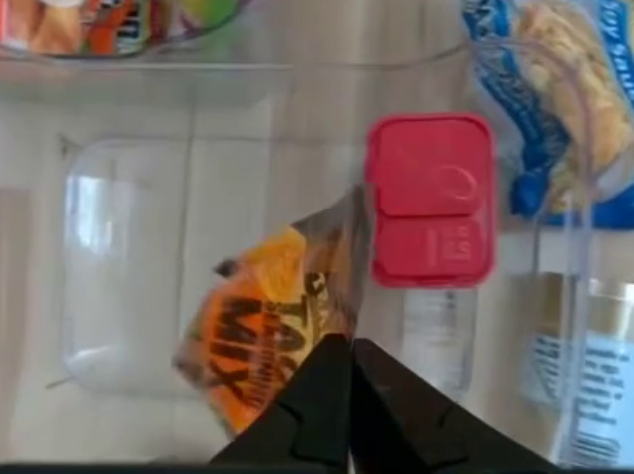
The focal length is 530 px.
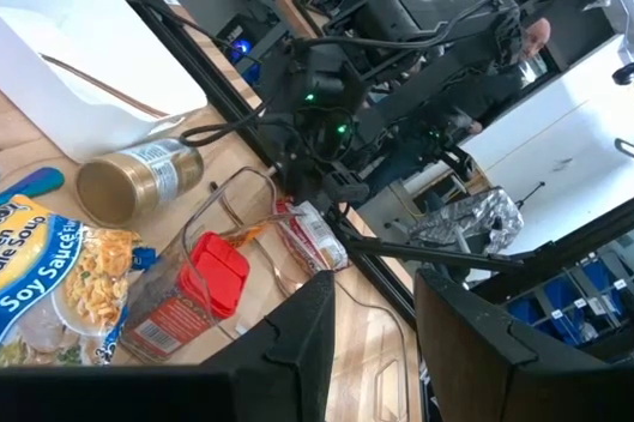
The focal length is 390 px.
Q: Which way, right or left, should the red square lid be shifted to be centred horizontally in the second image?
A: Right.
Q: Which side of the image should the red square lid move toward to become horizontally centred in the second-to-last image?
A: Left.
